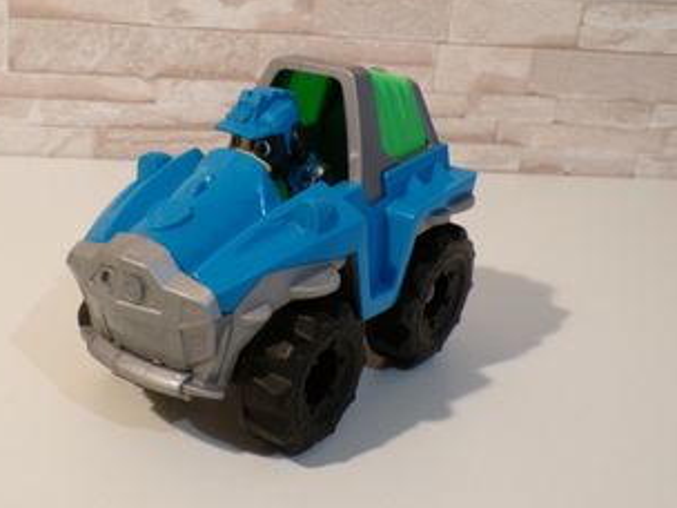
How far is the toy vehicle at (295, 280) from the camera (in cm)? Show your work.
Edges: (87, 349), (423, 94)
Physical size ≈ 18.2 cm
Apparent size = √((423 - 87)² + (349 - 94)²) = 422 px
Focal length ≈ 830 px
Depth = focal length × physical size / apparent size = 830 × 18.2 / 422 = 35.8 cm
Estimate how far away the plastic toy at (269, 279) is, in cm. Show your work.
Edges: (92, 356), (429, 112)
Physical size ≈ 18.0 cm
Apparent size = √((429 - 92)² + (356 - 112)²) = 416 px
Depth = focal length × physical size / apparent size = 830 × 18.0 / 416 = 35.9 cm
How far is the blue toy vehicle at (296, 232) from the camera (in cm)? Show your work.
Edges: (91, 355), (424, 98)
Physical size ≈ 18.1 cm
Apparent size = √((424 - 91)² + (355 - 98)²) = 421 px
Depth = focal length × physical size / apparent size = 830 × 18.1 / 421 = 35.7 cm
